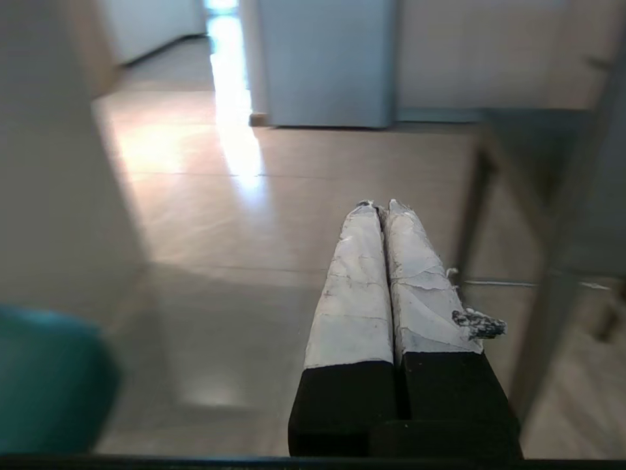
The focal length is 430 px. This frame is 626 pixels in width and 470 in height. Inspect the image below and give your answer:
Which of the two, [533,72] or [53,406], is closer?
[53,406]

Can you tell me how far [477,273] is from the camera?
1.261 meters

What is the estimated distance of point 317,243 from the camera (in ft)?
4.693

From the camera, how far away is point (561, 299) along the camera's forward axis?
44.7cm

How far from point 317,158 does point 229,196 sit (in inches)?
18.85

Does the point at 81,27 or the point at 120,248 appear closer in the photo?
the point at 120,248

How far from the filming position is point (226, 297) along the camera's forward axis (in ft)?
4.027

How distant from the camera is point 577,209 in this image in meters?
0.384

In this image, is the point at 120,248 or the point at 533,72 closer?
the point at 120,248

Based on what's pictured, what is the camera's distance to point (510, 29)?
1.933 m

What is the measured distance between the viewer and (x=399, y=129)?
2.208m

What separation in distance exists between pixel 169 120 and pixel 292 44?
0.880 meters

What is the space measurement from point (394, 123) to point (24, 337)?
2181mm

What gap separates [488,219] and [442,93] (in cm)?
93.3

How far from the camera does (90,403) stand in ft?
0.932

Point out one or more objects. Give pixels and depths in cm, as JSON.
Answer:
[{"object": "teal stool", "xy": [8, 386], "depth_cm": 25.7}]

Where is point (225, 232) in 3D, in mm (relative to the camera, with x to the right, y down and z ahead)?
(-303, -8, 1500)

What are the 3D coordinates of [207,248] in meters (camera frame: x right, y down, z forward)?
(-0.347, 0.045, 1.431)
